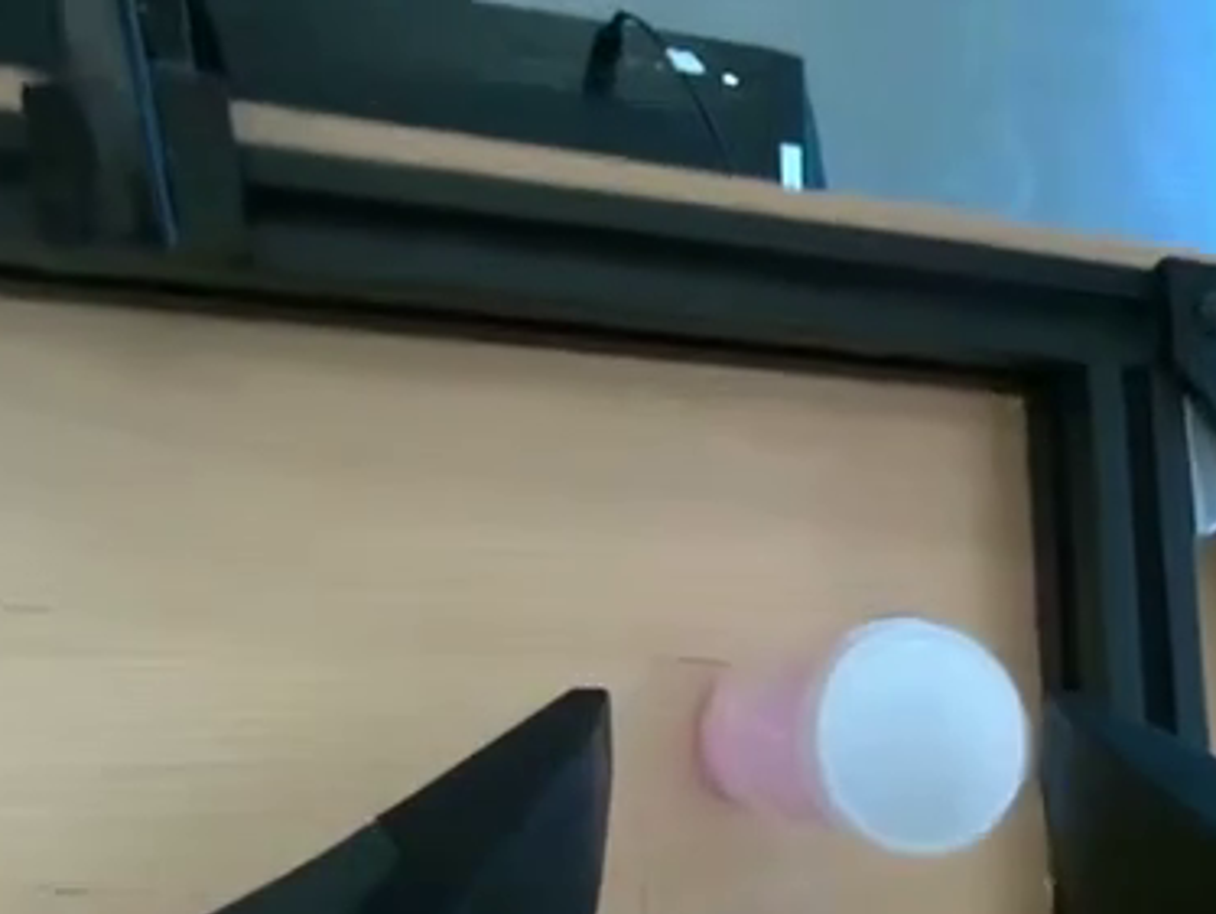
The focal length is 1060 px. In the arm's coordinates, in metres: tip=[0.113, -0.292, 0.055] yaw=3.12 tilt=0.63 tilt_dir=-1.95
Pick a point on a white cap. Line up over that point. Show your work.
White cap: at (921, 717)
Spot straight below the gripper: (792, 768)
Error right in the picture ~ 0.015 m
Error up in the picture ~ 0.006 m
Picture right, in the arm's axes = (cos(yaw), sin(yaw)) = (cos(3.12), sin(3.12)) = (-1.000, 0.022)
Picture up, in the arm's axes = (-sin(yaw), cos(yaw)) = (-0.022, -1.000)
Move = error right * picture right + error up * picture up = 0.015 * (-1.000, 0.022) + 0.006 * (-0.022, -1.000) = (-0.015, -0.006) m
New position = tip + move = (0.113, -0.292) + (-0.015, -0.006) = (0.098, -0.298) m
Distance to move = sqrt((-0.015)**2 + (-0.006)**2) = 0.016 m
Lined up before moving (within 0.02 m)? 0.016 < 0.02, so yes
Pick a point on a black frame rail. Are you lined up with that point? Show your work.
Black frame rail: at (92, 193)
Spot straight below the gripper: (792, 768)
Error right in the picture ~ -0.093 m
Error up in the picture ~ 0.080 m
Picture right, in the arm's axes = (cos(yaw), sin(yaw)) = (cos(3.12), sin(3.12)) = (-1.000, 0.022)
Picture up, in the arm's axes = (-sin(yaw), cos(yaw)) = (-0.022, -1.000)
Move = error right * picture right + error up * picture up = -0.093 * (-1.000, 0.022) + 0.080 * (-0.022, -1.000) = (0.091, -0.082) m
New position = tip + move = (0.113, -0.292) + (0.091, -0.082) = (0.204, -0.374) m
Distance to move = sqrt(0.091**2 + (-0.082)**2) = 0.122 m
Lined up (within 0.02 m)? 0.122 >= 0.02, so no
